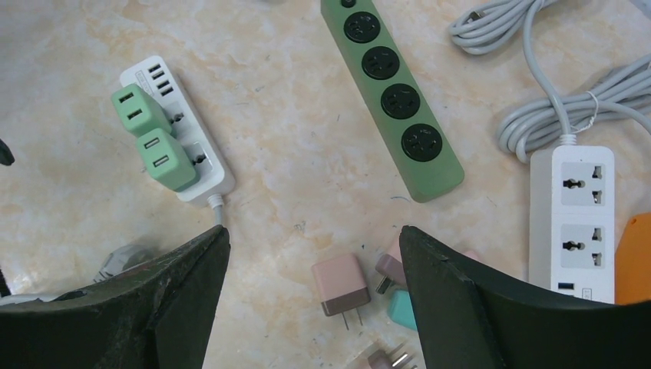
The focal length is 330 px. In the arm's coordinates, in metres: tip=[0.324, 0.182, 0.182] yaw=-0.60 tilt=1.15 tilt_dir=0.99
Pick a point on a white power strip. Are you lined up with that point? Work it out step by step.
White power strip: pixel (573, 169)
Going straight down, the gripper lands at: (323, 258)
Gap right in the picture: about 0.200 m
Gap up in the picture: about 0.065 m
Picture right, in the arm's axes = (cos(yaw), sin(yaw)) = (cos(-0.60), sin(-0.60)) = (0.825, -0.565)
Picture up, in the arm's axes = (-sin(yaw), cos(yaw)) = (0.565, 0.825)
Move = gap right * picture right + gap up * picture up = 0.200 * (0.825, -0.565) + 0.065 * (0.565, 0.825) = (0.202, -0.059) m
New position = tip + move = (0.324, 0.182) + (0.202, -0.059) = (0.526, 0.123) m
Distance to move = sqrt(0.202^2 + (-0.059)^2) = 0.210 m
Lined up (within 0.02 m)? 0.210 >= 0.02, so no
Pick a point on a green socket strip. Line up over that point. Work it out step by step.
Green socket strip: pixel (427, 164)
Going straight down, the gripper lands at: (323, 258)
Gap right in the picture: about 0.094 m
Gap up in the picture: about 0.080 m
Picture right, in the arm's axes = (cos(yaw), sin(yaw)) = (cos(-0.60), sin(-0.60)) = (0.825, -0.565)
Picture up, in the arm's axes = (-sin(yaw), cos(yaw)) = (0.565, 0.825)
Move = gap right * picture right + gap up * picture up = 0.094 * (0.825, -0.565) + 0.080 * (0.565, 0.825) = (0.123, 0.013) m
New position = tip + move = (0.324, 0.182) + (0.123, 0.013) = (0.447, 0.195) m
Distance to move = sqrt(0.123^2 + 0.013^2) = 0.124 m
Already lined up (within 0.02 m)? 0.124 >= 0.02, so no
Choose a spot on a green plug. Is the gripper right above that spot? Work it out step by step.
Green plug: pixel (141, 114)
Going straight down, the gripper lands at: (323, 258)
Gap right in the picture: about -0.148 m
Gap up in the picture: about 0.108 m
Picture right, in the arm's axes = (cos(yaw), sin(yaw)) = (cos(-0.60), sin(-0.60)) = (0.825, -0.565)
Picture up, in the arm's axes = (-sin(yaw), cos(yaw)) = (0.565, 0.825)
Move = gap right * picture right + gap up * picture up = -0.148 * (0.825, -0.565) + 0.108 * (0.565, 0.825) = (-0.061, 0.173) m
New position = tip + move = (0.324, 0.182) + (-0.061, 0.173) = (0.263, 0.355) m
Distance to move = sqrt((-0.061)^2 + 0.173^2) = 0.183 m
Lined up (within 0.02 m)? 0.183 >= 0.02, so no
